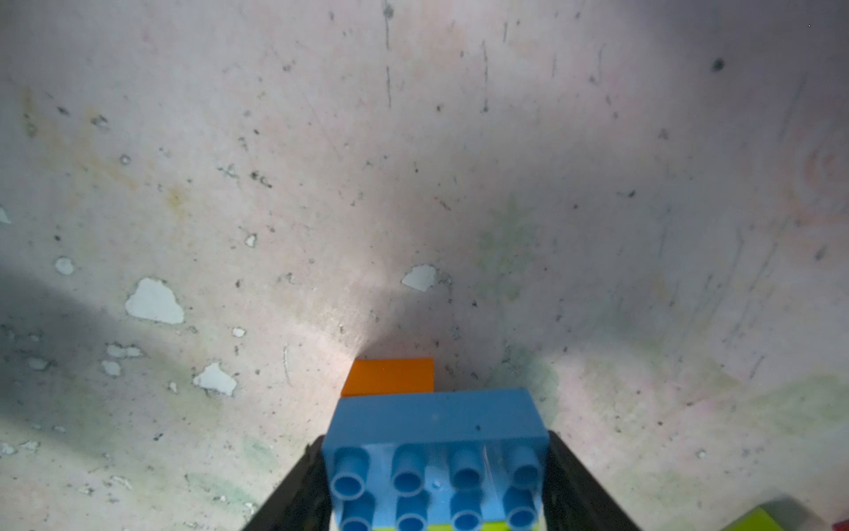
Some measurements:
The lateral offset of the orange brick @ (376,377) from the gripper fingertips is 19 millimeters to the left.
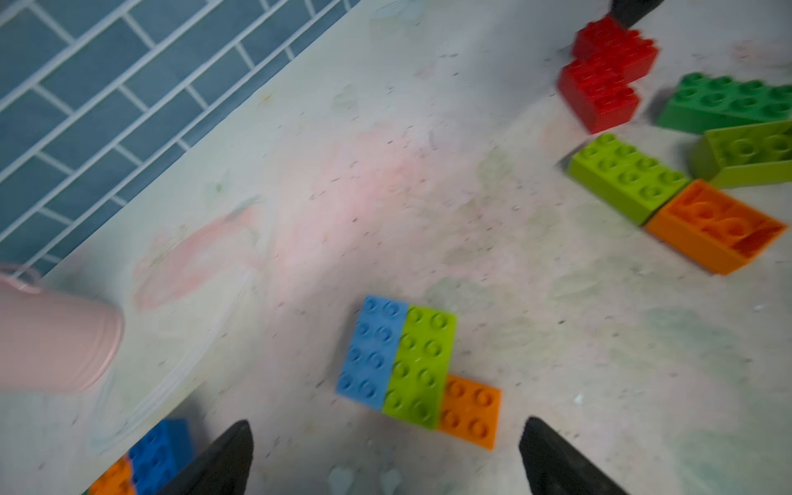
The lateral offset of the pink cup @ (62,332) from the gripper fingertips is 296 millimeters to the left.
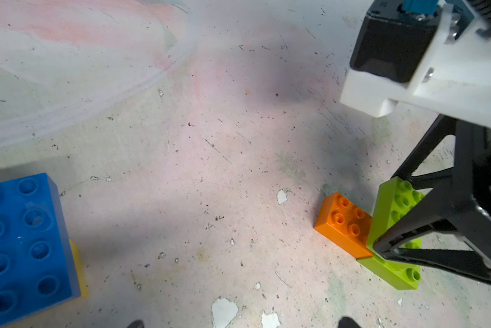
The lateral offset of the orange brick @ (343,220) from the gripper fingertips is 83 millimeters to the right.
